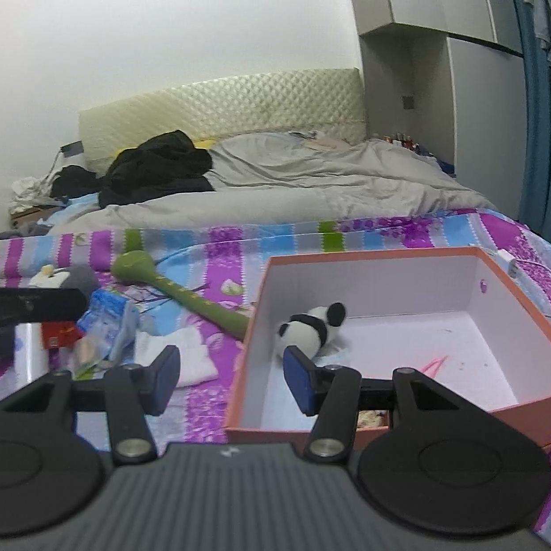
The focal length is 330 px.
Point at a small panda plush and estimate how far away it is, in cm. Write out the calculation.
Location: (310, 331)
Edges: (295, 314), (325, 344)
Size in the image = sqrt((325 - 295)^2 + (344 - 314)^2) = 42 px
Physical size: about 5.9 cm
Depth = focal length * physical size / size in the image = 330 * 5.9 / 42 = 46.4 cm
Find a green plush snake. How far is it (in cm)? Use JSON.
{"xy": [131, 267], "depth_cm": 71.4}
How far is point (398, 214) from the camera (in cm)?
75.2
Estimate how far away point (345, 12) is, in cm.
154.4
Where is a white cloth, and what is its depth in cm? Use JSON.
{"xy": [197, 369], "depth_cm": 45.2}
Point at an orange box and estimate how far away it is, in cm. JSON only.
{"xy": [416, 306], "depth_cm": 46.4}
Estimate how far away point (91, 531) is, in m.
0.04
